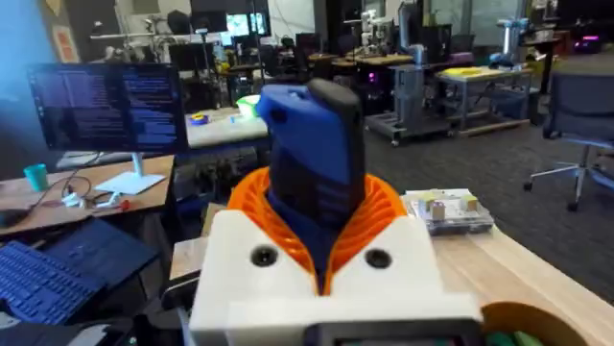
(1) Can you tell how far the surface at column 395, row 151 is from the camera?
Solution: It's 395.7 centimeters away.
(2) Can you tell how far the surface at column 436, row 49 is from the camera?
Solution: It's 466.0 centimeters away.
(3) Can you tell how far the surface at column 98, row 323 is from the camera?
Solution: It's 38.5 centimeters away.
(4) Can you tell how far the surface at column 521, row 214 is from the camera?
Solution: It's 256.9 centimeters away.
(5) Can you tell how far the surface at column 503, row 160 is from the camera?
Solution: It's 351.3 centimeters away.
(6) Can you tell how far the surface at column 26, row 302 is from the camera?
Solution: It's 70.2 centimeters away.
